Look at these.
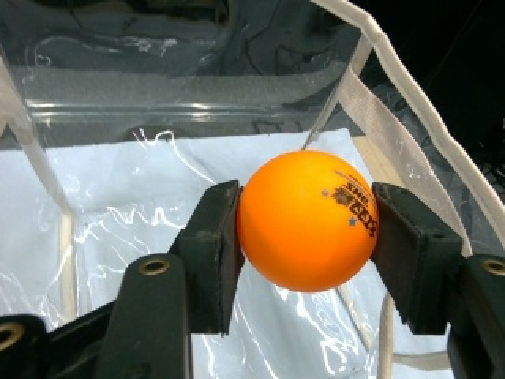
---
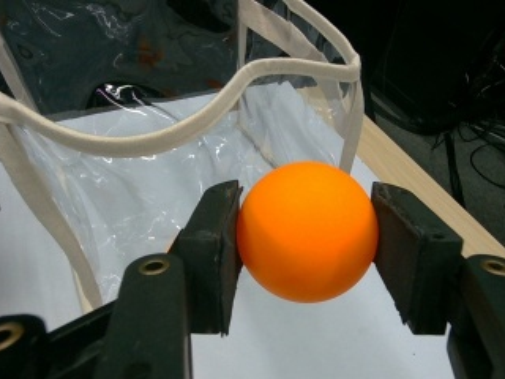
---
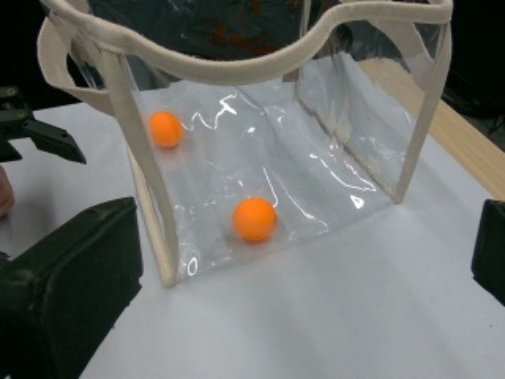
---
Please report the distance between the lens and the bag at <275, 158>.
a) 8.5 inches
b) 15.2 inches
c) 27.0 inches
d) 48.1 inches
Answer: b
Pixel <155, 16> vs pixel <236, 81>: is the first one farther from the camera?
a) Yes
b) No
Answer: a
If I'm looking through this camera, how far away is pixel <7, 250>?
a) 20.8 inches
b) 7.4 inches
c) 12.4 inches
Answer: c
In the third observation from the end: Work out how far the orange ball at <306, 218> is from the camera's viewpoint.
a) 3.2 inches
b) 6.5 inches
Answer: a
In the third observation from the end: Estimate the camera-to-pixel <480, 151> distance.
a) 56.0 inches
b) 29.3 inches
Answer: a
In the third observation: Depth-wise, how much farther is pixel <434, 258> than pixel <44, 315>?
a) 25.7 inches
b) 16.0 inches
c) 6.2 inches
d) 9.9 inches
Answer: d
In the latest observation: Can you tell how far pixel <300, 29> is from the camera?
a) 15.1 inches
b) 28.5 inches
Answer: a
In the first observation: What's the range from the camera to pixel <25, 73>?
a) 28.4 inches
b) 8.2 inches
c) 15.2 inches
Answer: b
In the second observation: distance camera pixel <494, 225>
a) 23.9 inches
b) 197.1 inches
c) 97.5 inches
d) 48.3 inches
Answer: d
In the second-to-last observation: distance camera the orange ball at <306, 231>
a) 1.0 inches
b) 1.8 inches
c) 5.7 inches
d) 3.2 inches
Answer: d
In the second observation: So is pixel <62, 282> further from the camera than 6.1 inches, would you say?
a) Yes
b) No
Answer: a
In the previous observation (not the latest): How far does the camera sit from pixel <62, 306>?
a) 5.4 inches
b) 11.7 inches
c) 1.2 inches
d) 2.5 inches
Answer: b
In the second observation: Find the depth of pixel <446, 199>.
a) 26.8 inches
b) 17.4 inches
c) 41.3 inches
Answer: b
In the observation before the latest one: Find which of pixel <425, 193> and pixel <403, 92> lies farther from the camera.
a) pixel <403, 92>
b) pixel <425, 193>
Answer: a
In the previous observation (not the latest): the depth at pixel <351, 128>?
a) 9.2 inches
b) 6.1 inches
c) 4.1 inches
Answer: a
